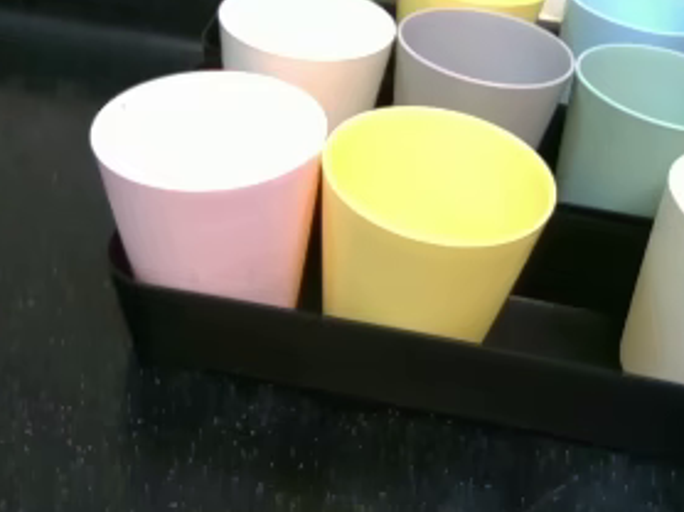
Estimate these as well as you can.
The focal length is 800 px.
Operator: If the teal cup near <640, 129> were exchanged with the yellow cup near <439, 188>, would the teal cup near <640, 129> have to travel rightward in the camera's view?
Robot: no
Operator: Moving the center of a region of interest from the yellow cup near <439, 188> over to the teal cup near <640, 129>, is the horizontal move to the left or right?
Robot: right
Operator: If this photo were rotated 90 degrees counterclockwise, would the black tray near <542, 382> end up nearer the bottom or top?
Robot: top
